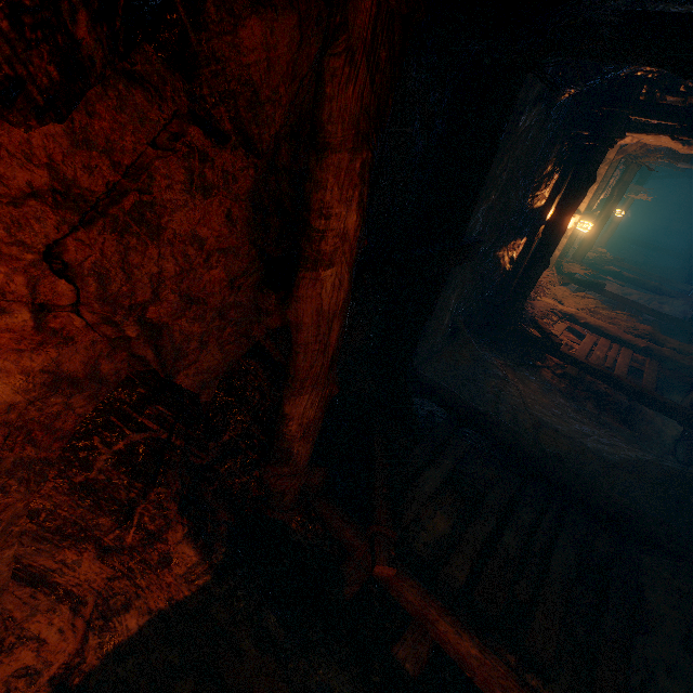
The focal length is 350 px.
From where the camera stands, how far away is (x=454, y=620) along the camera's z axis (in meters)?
2.79

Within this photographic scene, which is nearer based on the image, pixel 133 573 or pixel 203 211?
pixel 203 211

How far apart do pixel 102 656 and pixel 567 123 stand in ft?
29.3

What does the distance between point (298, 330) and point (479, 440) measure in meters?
4.03

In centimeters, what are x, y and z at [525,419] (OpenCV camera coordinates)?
(295, 120, 571)

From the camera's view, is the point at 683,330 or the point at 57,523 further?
the point at 683,330

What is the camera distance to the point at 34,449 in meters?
2.08

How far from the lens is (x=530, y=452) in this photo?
448cm

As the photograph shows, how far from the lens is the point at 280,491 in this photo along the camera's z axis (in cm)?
308

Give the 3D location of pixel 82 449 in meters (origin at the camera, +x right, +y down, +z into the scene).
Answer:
(-1.70, 0.67, 2.24)

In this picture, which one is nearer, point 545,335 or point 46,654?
point 46,654

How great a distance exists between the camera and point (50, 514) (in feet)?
7.53

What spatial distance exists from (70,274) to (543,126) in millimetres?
6340

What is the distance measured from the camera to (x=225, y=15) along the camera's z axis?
1516 mm

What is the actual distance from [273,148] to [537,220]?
671 cm

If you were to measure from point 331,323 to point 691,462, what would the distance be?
24.9 feet

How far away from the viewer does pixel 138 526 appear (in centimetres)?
251

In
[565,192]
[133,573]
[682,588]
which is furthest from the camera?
[565,192]

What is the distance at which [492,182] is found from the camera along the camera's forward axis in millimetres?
4934

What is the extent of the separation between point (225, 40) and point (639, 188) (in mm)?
18603

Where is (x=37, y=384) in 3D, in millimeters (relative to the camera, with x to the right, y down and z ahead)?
(-1722, 214, 1930)

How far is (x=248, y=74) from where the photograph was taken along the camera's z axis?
5.49ft

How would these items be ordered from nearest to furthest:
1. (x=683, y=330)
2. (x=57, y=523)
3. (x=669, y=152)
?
1. (x=57, y=523)
2. (x=669, y=152)
3. (x=683, y=330)
